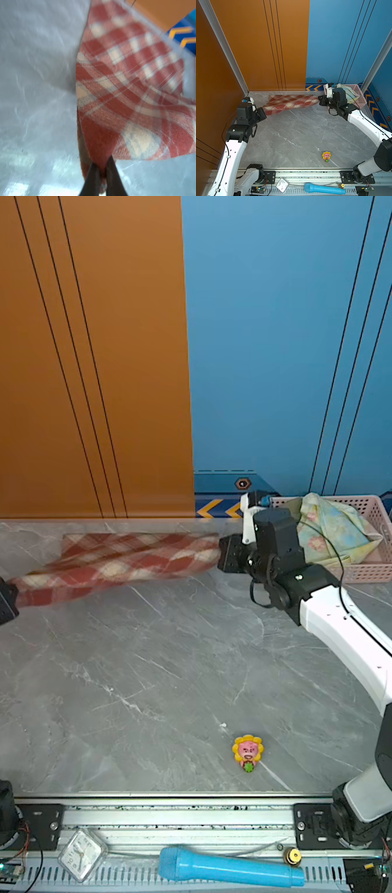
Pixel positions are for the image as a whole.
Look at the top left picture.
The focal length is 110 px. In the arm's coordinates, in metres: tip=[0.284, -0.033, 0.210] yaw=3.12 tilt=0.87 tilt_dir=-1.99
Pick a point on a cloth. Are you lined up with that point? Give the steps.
Cloth: pixel (128, 85)
Spot straight below the gripper: (69, 144)
Error right in the picture ≈ 0.150 m
Error up in the picture ≈ 0.146 m
Picture right, in the arm's axes = (cos(yaw), sin(yaw)) = (cos(3.12), sin(3.12)) = (-1.000, 0.022)
Picture up, in the arm's axes = (-sin(yaw), cos(yaw)) = (-0.022, -1.000)
Move = error right × picture right + error up × picture up = 0.150 × (-1.000, 0.022) + 0.146 × (-0.022, -1.000) = (-0.153, -0.143) m
Target = tip + move = (0.284, -0.033) + (-0.153, -0.143) = (0.131, -0.176) m
Distance to move = √((-0.153)² + (-0.143)²) = 0.209 m
Lined up (within 0.02 m)? 0.209 ≥ 0.02, so no
